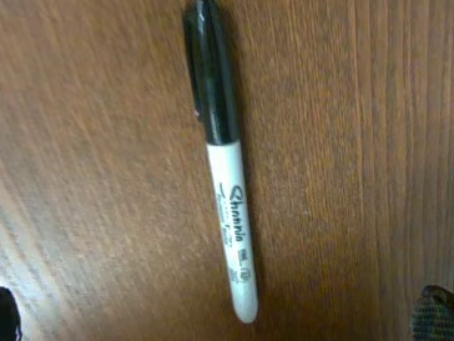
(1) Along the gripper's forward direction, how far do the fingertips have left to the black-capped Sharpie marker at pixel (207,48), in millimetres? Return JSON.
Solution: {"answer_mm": 72}
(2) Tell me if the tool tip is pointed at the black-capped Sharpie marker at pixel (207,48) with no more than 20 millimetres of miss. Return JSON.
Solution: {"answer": false}
